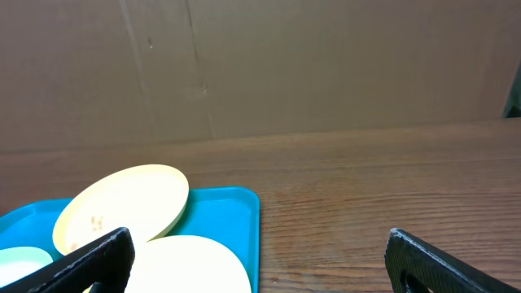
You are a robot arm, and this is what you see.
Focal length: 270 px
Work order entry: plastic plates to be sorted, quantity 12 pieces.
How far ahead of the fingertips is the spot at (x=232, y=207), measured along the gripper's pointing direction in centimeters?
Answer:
25.1
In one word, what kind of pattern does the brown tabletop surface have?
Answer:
Woodgrain
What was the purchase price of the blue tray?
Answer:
The photo does not show what the blue tray cost.
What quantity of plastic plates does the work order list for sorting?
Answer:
The work order lists 12 pieces.
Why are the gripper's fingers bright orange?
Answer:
They are black, not orange.
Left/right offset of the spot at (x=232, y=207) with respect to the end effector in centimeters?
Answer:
4.0 left
